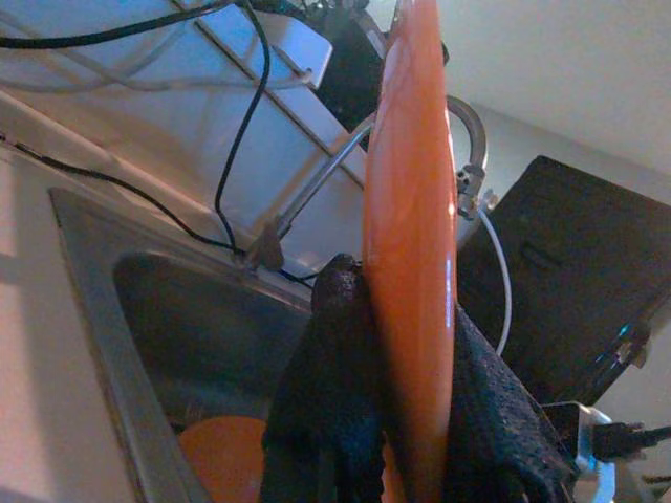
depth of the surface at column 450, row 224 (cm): 6
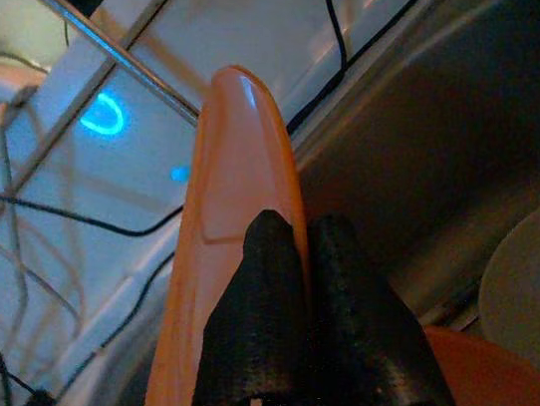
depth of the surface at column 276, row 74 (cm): 44
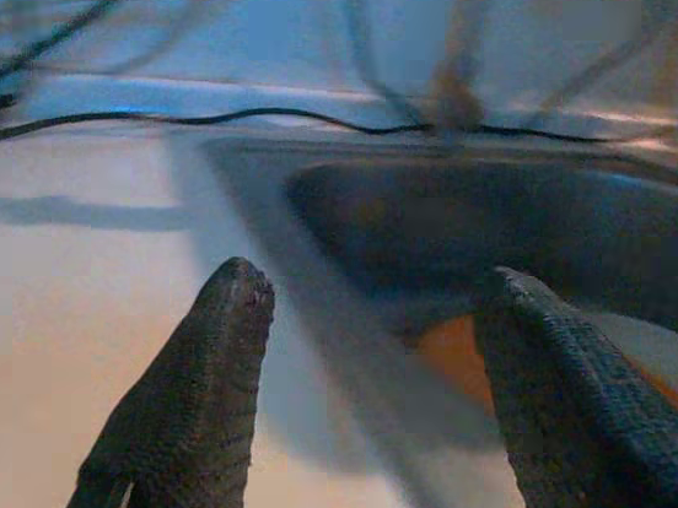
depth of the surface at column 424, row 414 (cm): 16
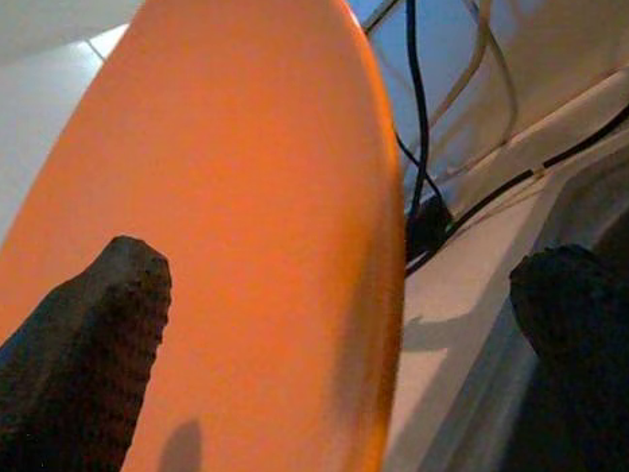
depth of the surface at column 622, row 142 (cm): 38
